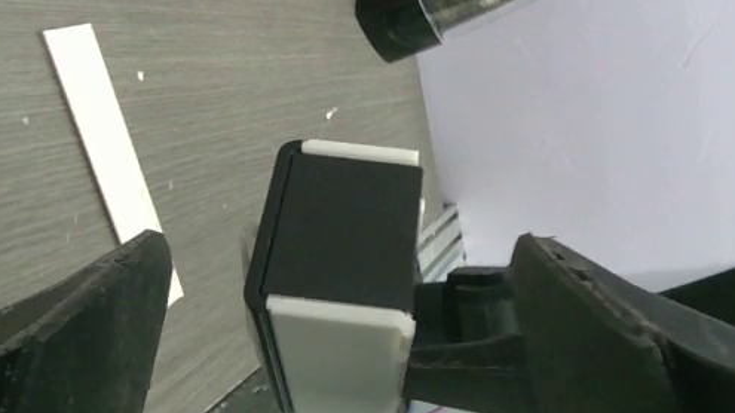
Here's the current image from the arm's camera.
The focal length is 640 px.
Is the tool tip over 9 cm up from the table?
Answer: yes
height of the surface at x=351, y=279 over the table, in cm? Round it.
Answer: 19 cm
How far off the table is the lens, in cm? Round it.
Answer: 24 cm
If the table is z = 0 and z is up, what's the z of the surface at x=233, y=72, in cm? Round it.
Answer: 0 cm
